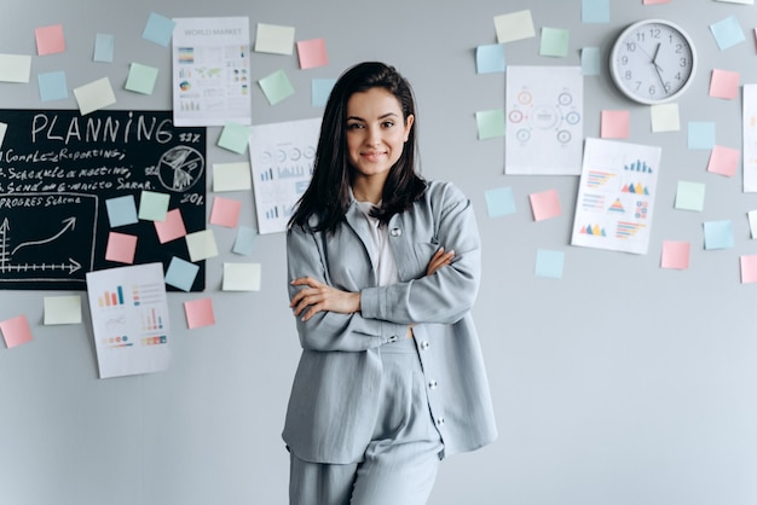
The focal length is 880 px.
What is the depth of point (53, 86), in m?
2.805
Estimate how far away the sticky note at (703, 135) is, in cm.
281.8
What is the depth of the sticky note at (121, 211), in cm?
281.4
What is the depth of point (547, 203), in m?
2.814
